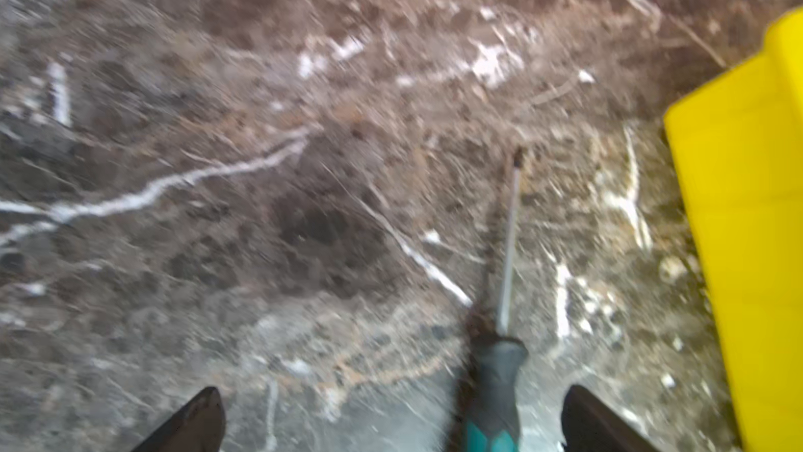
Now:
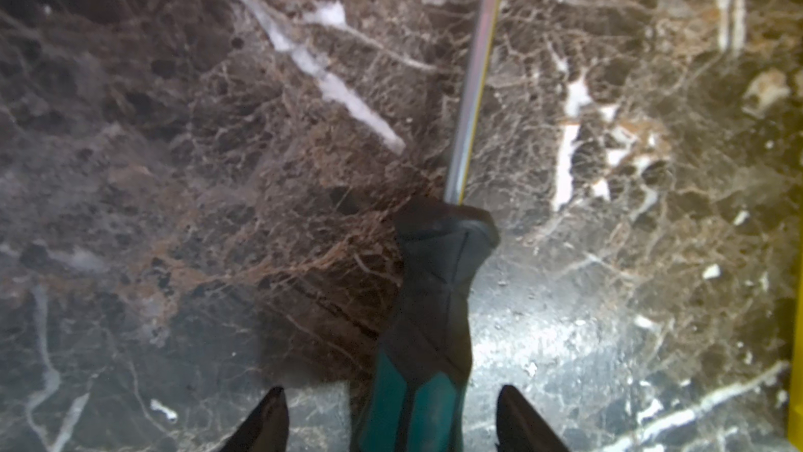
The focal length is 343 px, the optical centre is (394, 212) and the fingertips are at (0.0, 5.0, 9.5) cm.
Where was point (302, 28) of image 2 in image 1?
[417, 243]
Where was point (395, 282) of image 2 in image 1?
[470, 383]
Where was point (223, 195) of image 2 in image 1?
[375, 329]
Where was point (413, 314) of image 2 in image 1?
[485, 399]
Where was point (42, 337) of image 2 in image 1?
[270, 414]
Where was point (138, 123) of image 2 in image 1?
[336, 291]
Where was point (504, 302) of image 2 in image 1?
[536, 398]
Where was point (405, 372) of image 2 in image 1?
[485, 432]
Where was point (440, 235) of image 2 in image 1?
[498, 352]
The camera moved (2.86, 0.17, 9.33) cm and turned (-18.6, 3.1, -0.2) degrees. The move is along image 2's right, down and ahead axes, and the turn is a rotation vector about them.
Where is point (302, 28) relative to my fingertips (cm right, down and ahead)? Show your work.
Same point in image 1: (417, 243)
Lens distortion: small, but non-square pixels can throw off triangulation
Depth by eye: about 9.4 cm
Right of the camera: about -2.5 cm
Down from the camera: about -4.7 cm
From the fingertips = (right, down, depth) - fingertips = (-2.5, -4.7, 9.4) - (0.0, 5.0, 9.5) = (-2.5, -9.7, -0.1) cm
Between the fingers? no
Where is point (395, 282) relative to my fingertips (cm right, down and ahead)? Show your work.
Same point in image 1: (470, 383)
Lens distortion: small
Without the rotation = (470, 383) rotated by (18.6, -3.1, 0.2) degrees = (444, 259)
Disparity in x = 444 - 395 = 49 px
Pixels from centre = 444 - 394 = 50 px
Depth = (focal length * move right - pixels from centre * move ahead) / disparity = (343 * 2.86 - 50 * 9.33) / 49 = (980.98 - 466.5) / 49 = 514.48 / 49 = 10.5 cm
Right of the camera = (x - centre x) * depth / focal length = (395 - 394) * 10.5 / 343 = 0.0 cm
Down from the camera = (y - centre y) * depth / focal length = (282 - 212) * 10.5 / 343 = 2.1 cm
From the fingertips = (right, down, depth) - fingertips = (0.0, 2.1, 10.5) - (0.0, 5.0, 9.5) = (0.0, -2.9, 1.0) cm
Between the fingers? no
